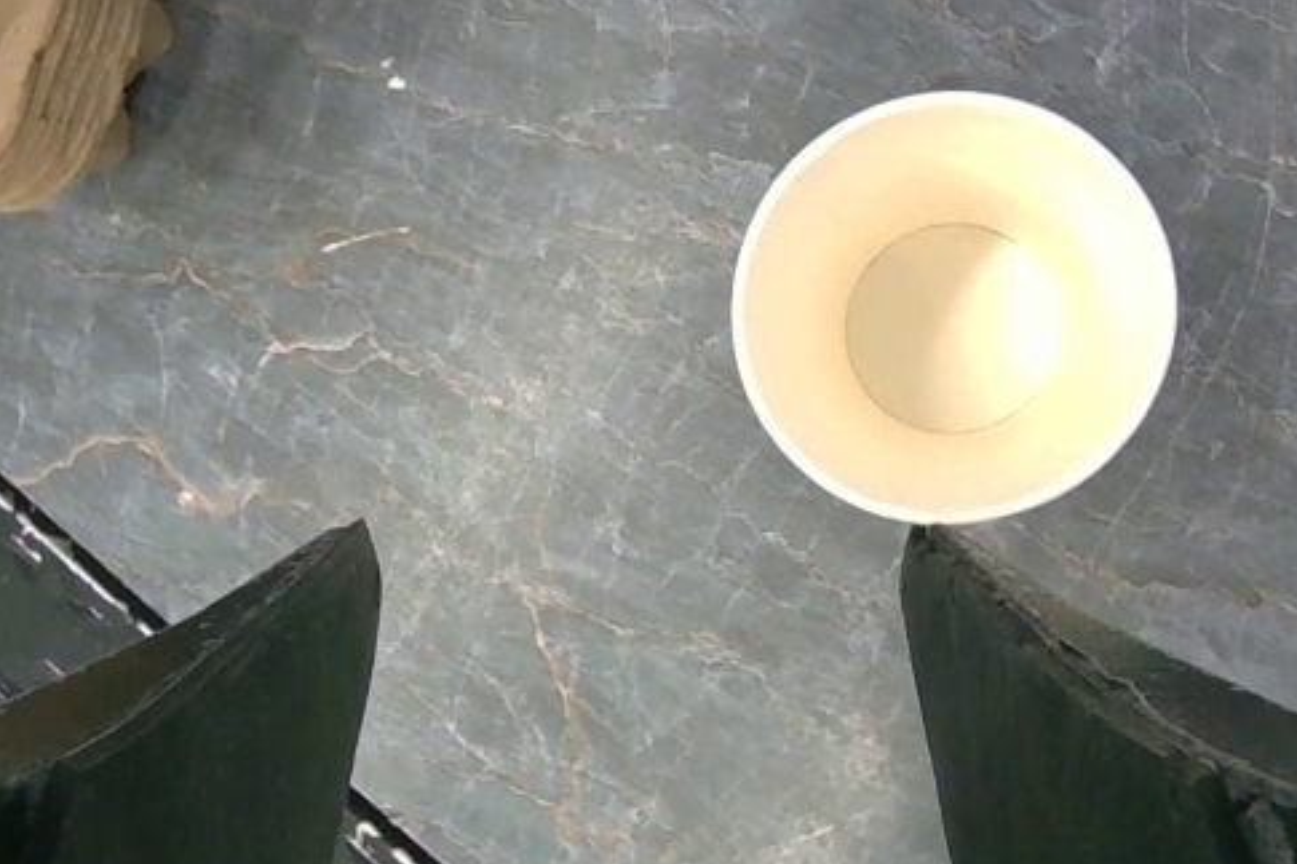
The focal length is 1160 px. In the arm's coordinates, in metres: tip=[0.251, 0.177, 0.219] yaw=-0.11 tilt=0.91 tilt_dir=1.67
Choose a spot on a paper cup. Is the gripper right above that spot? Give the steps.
Paper cup: at (958, 268)
Spot straight below the gripper: (827, 471)
Error right in the image ~ 0.039 m
Error up in the image ~ 0.060 m
Image right, in the arm's axes = (cos(yaw), sin(yaw)) = (cos(-0.11), sin(-0.11)) = (0.994, -0.110)
Image up, in the arm's axes = (-sin(yaw), cos(yaw)) = (0.110, 0.994)
Move = error right * image right + error up * image up = 0.039 * (0.994, -0.110) + 0.060 * (0.110, 0.994) = (0.045, 0.055) m
New position = tip + move = (0.251, 0.177) + (0.045, 0.055) = (0.296, 0.232) m
Distance to move = sqrt(0.045**2 + 0.055**2) = 0.071 m
Lined up (within 0.02 m)? 0.071 >= 0.02, so no
